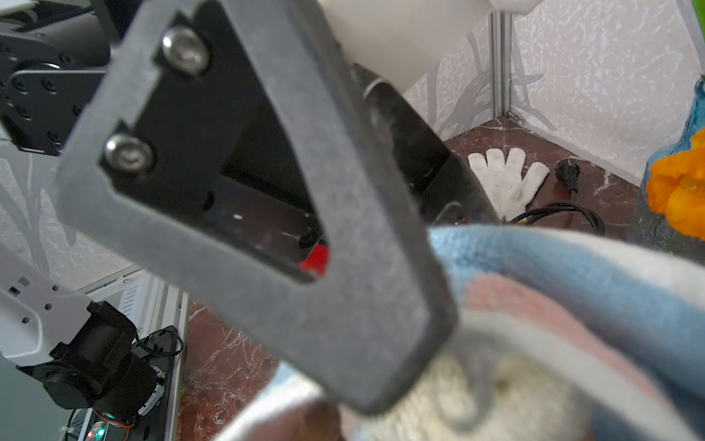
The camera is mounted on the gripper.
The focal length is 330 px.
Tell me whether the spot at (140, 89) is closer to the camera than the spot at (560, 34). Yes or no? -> Yes.
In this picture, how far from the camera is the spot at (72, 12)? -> Roughly 177 mm.
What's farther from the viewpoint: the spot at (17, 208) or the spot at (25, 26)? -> The spot at (17, 208).
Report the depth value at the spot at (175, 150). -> Roughly 71 mm.
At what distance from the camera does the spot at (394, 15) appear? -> Roughly 102 mm.
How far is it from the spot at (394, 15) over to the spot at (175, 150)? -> Roughly 73 mm.
